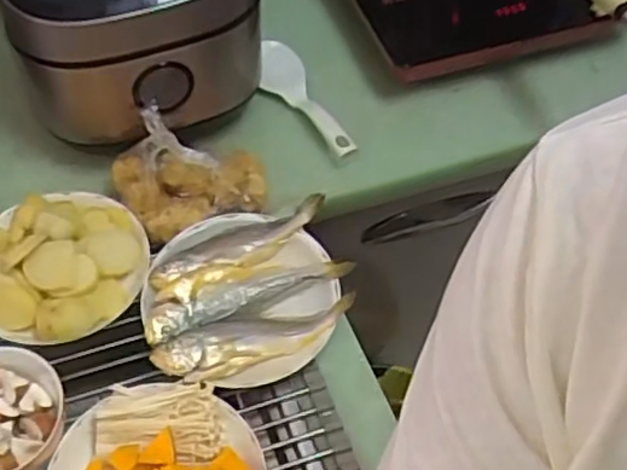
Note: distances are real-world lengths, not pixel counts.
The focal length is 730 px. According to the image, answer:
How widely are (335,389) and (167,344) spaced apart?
0.159 metres

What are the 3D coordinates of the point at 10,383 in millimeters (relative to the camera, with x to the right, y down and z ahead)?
(-260, 127, 600)

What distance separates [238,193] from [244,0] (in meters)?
0.186

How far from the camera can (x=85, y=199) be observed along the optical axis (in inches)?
28.80

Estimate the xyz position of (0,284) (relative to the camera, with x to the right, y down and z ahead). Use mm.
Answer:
(-289, 45, 652)

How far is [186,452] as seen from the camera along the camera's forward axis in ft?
1.905

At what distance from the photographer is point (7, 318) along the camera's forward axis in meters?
0.651

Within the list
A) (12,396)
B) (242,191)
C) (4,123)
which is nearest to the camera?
(12,396)

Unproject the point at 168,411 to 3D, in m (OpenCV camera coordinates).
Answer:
(-0.121, 0.146, 0.589)

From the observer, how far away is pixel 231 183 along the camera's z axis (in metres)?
0.765

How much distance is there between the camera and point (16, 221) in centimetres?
69.4

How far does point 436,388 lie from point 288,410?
388 mm

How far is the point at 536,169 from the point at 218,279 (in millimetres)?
460

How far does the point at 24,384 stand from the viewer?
60.1 centimetres

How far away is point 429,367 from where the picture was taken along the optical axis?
0.972ft

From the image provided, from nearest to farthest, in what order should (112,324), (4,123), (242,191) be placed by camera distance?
(112,324) < (242,191) < (4,123)

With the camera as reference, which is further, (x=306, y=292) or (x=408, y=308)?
(x=408, y=308)

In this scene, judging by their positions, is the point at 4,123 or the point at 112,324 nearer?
the point at 112,324

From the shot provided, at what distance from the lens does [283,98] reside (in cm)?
86.2

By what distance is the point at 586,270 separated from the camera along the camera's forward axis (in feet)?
0.781

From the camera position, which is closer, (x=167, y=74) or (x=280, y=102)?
(x=167, y=74)

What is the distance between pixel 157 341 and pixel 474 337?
41.1 cm

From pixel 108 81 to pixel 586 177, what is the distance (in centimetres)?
55.0
